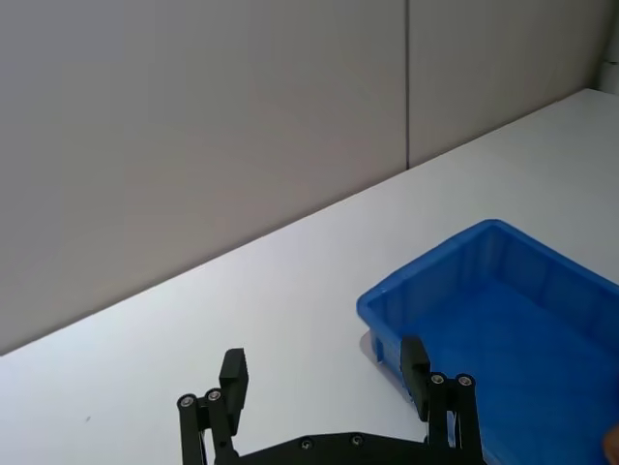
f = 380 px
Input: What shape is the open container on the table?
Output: Rectangular with rounded corners
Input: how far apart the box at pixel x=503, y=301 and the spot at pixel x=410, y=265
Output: 0.116 m
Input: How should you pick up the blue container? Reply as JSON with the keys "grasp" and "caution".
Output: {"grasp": "pinch one of the upright side walls at the rim, with one finger inside and one outside", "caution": "keep it level while lifting so that anything inside doesn't slide or spill"}
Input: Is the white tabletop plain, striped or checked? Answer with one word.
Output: Plain
